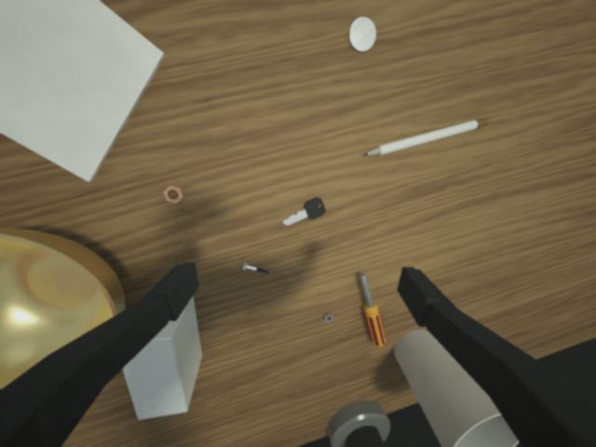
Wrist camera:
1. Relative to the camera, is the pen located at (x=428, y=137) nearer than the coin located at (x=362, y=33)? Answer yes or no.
No.
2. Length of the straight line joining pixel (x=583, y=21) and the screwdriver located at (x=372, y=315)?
They're about 337 millimetres apart.
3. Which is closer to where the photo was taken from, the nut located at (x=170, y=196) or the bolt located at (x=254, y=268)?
The nut is closer to the camera.
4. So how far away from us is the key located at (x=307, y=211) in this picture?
Around 208 millimetres.
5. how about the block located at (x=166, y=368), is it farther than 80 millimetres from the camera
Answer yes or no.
Yes.
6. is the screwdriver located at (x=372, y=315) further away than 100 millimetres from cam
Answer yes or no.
Yes.
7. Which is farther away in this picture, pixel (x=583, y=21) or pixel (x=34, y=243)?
Pixel (x=583, y=21) lies farther out.
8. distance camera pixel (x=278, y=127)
About 183 millimetres from the camera.
